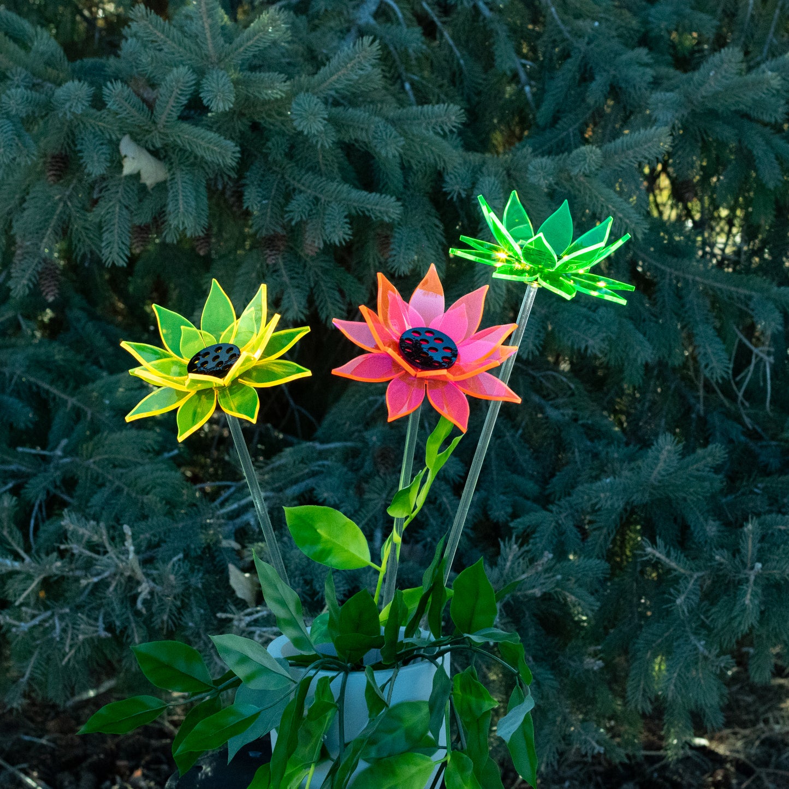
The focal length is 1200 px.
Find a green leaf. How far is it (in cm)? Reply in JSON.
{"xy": [284, 606], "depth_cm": 91.9}
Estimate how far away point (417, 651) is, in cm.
93.7
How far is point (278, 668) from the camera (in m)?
0.886
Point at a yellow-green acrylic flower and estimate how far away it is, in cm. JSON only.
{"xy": [214, 361], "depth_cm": 91.0}
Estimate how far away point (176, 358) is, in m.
0.946
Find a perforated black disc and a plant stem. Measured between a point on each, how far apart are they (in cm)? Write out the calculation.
Perforated black disc: at (428, 349), depth: about 91.9 cm
Plant stem: at (484, 437), depth: about 97.3 cm
Difference in the image plane: about 8.4 cm
Depth difference = 97.3 - 91.9 = 5.4 cm
Total distance = sqrt(difference in the image plane^2 + depth difference^2) = sqrt(8.4^2 + 5.4^2) = 10.0 cm
